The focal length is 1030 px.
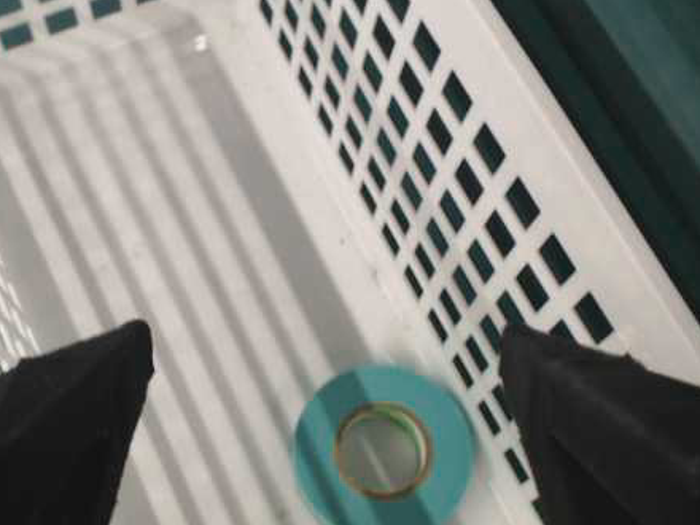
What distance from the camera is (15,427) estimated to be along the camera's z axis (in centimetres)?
10.1

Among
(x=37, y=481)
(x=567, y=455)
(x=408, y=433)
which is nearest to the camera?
(x=37, y=481)

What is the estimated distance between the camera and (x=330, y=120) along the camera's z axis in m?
0.351

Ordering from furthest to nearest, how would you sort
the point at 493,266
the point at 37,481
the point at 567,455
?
1. the point at 493,266
2. the point at 567,455
3. the point at 37,481

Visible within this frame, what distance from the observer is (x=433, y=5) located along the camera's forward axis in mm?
247

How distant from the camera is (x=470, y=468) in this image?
11.90 inches

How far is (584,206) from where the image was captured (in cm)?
21.9

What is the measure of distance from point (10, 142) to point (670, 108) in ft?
0.703

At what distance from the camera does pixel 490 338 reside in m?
0.288

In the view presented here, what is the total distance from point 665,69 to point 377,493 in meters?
0.160

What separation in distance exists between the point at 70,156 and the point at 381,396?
0.132 m

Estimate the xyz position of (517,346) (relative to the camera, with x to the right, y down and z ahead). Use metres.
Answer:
(0.024, 0.012, 0.146)

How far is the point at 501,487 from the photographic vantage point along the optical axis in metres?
0.309

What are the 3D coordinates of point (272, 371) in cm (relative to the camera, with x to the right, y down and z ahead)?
(-2.4, 3.4, 32.1)

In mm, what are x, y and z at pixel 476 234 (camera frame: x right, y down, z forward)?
(33, -7, 271)

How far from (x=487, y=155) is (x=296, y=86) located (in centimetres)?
11.2

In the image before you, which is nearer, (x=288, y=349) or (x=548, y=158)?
(x=548, y=158)

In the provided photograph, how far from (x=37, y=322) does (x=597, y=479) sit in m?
0.238

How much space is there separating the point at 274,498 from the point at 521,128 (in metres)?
0.138

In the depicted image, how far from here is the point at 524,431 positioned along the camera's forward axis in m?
0.144

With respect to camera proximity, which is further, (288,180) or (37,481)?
(288,180)

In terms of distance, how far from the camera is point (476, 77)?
24.0cm

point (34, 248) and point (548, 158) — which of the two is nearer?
point (548, 158)
